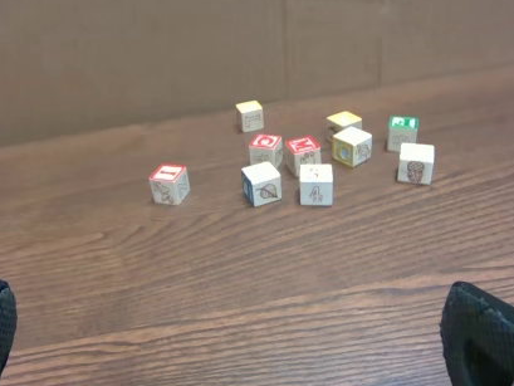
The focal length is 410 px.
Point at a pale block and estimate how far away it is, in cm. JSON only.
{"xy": [417, 154], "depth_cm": 39.7}
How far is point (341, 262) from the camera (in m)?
0.328
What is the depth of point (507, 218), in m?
0.348
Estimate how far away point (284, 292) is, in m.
0.308
